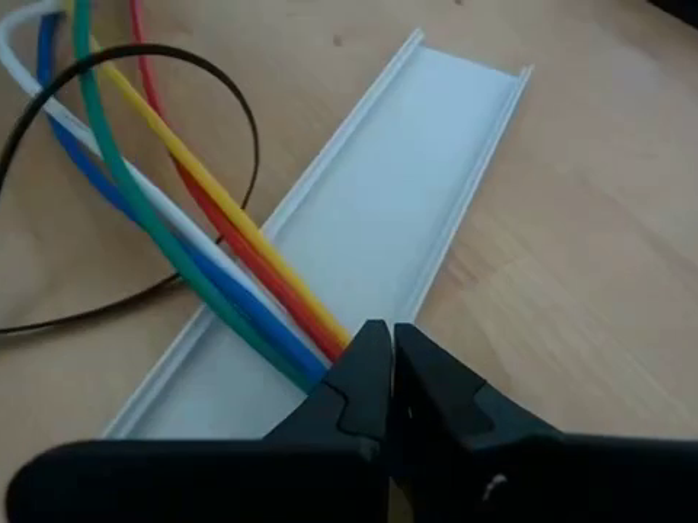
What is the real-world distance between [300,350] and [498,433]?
7.2 cm

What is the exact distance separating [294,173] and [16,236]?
0.091 m

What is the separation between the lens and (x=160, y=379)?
0.123 meters

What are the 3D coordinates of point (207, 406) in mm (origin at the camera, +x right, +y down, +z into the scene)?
(-37, 38, 122)

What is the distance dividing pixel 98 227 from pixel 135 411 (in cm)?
6.4

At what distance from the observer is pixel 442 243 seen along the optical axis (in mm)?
153

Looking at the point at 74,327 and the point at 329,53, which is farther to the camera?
the point at 329,53

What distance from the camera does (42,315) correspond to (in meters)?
0.132

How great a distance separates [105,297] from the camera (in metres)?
0.136

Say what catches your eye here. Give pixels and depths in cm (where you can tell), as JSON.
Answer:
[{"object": "plain white rail", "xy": [348, 247], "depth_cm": 15.0}, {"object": "cables", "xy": [202, 204]}]

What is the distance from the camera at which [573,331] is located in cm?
13.9

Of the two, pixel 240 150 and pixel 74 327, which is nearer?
pixel 74 327

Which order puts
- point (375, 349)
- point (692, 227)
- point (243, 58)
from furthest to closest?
point (243, 58)
point (692, 227)
point (375, 349)

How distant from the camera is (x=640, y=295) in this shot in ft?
0.482

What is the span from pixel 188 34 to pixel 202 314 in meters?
0.140

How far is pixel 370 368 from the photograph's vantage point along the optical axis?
8.0 centimetres

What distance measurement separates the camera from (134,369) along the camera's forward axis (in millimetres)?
125

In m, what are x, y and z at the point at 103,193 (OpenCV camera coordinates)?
(-0.081, -0.022, 0.153)
